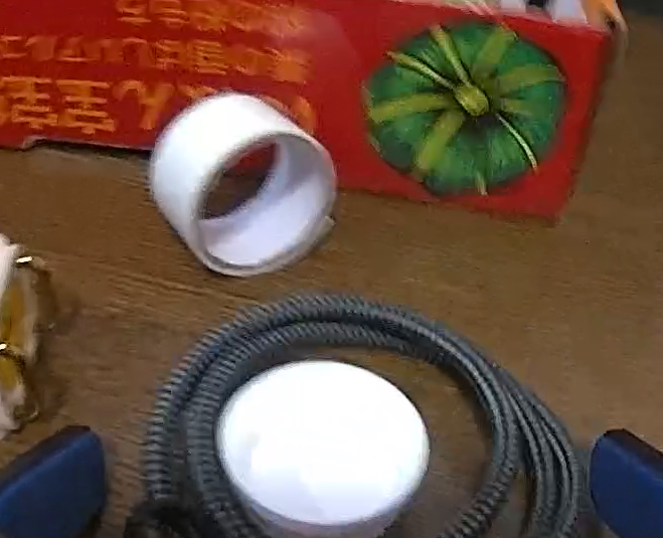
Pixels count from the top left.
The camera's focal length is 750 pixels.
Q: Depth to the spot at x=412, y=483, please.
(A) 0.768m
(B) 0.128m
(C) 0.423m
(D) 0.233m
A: (B) 0.128m
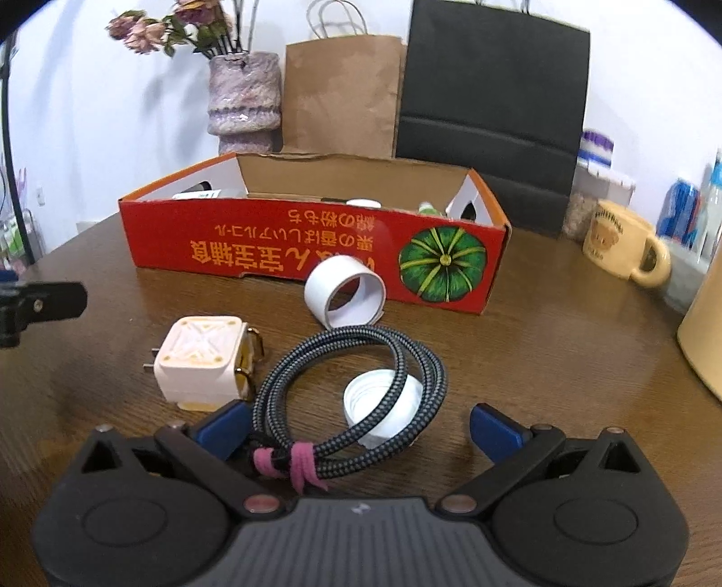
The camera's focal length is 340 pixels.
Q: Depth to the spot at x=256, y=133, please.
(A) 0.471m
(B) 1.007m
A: (A) 0.471m
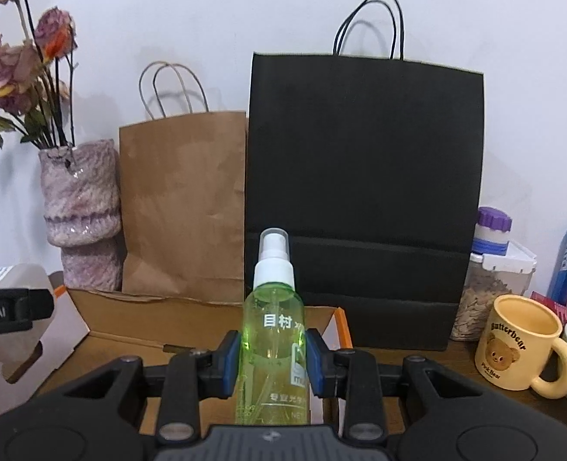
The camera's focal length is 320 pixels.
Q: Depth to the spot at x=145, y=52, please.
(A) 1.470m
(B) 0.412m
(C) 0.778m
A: (B) 0.412m
